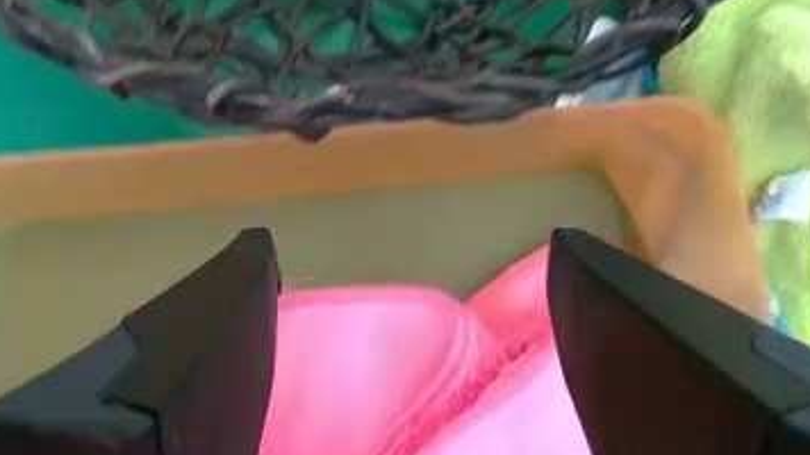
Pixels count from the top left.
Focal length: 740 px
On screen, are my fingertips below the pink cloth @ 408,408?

No.

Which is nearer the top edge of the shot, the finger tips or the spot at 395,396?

The finger tips are nearer the top of the shot than the spot at 395,396.

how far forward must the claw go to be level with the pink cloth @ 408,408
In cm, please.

Still 11.0 centimeters.

